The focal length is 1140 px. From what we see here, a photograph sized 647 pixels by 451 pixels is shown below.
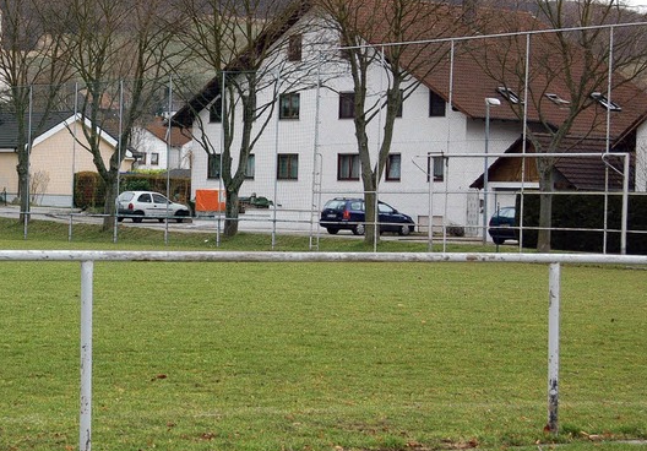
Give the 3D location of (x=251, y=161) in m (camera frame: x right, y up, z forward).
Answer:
(-2.68, 2.40, 42.59)

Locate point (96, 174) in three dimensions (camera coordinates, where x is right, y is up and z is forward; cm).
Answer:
(-926, 207, 4635)

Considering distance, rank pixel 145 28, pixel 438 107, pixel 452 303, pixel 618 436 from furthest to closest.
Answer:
pixel 145 28 > pixel 438 107 > pixel 452 303 > pixel 618 436

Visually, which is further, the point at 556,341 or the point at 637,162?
the point at 637,162

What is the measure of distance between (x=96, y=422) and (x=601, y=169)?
2554 centimetres

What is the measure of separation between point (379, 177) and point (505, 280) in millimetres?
13158

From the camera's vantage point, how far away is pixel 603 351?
1356cm

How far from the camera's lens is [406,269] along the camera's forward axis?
28104 mm

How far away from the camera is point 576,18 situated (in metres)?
37.9

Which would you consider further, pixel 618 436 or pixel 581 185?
pixel 581 185

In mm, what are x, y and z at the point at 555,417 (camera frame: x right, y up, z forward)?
(1590, -1313, 7868)

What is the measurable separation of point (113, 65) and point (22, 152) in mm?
6847

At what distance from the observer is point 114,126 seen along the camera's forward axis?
47.9 meters

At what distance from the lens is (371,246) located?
1450 inches

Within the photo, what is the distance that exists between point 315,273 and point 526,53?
41.4 feet

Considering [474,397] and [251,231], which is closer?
[474,397]

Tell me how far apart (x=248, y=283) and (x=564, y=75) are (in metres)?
15.4

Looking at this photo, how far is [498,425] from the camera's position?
8.33 meters

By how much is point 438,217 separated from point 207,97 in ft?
43.6

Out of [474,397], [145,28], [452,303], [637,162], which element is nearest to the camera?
[474,397]

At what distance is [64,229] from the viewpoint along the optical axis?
149ft

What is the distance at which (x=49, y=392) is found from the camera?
32.8 feet

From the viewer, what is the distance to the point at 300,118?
40100 mm
